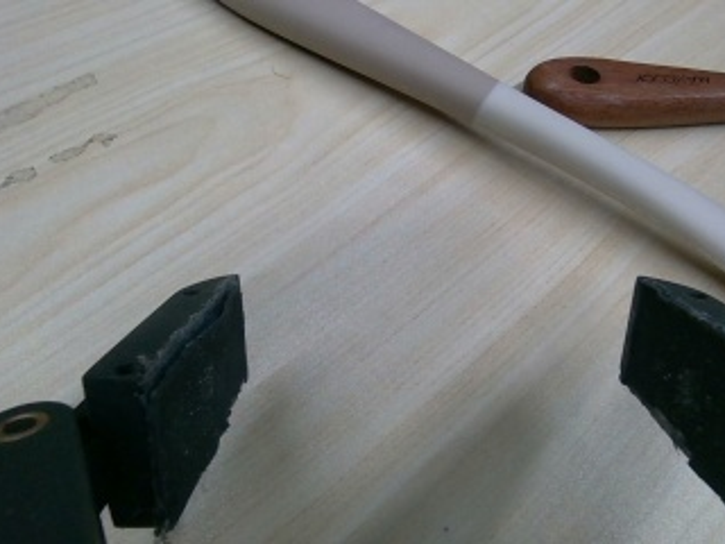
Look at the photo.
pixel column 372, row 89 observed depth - 16.2 cm.
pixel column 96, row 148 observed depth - 14.7 cm.
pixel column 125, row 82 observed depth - 16.0 cm.
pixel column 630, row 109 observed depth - 14.8 cm.
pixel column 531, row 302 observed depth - 12.7 cm.
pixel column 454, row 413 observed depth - 11.4 cm.
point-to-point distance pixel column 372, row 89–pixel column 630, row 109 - 8.2 cm.
